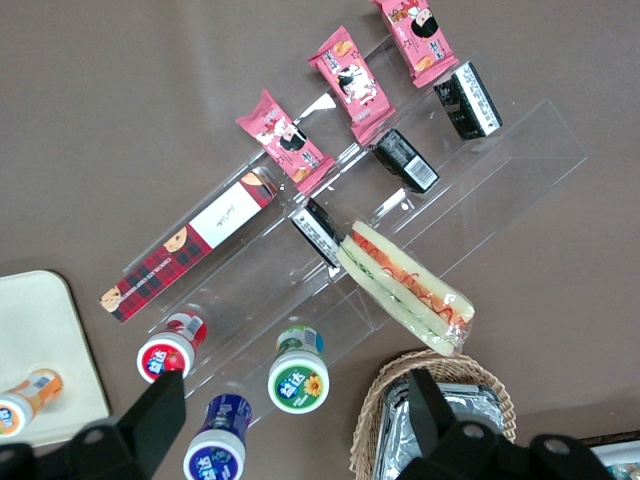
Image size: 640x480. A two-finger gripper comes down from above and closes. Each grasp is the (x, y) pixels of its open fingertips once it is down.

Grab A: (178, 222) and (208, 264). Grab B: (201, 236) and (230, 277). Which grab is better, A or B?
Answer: A

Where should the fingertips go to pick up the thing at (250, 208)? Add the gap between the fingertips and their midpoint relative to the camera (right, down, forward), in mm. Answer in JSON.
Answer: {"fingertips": [[175, 225], [210, 263]], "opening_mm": 61, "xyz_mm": [-159, 5, 467]}

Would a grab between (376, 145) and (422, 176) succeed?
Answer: No

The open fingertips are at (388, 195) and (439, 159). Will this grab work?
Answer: Yes

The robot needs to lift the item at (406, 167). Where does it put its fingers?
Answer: [[382, 180], [426, 152]]

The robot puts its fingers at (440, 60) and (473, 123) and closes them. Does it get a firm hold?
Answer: No

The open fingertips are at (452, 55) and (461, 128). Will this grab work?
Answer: No

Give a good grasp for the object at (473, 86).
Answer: [[436, 122], [493, 88]]

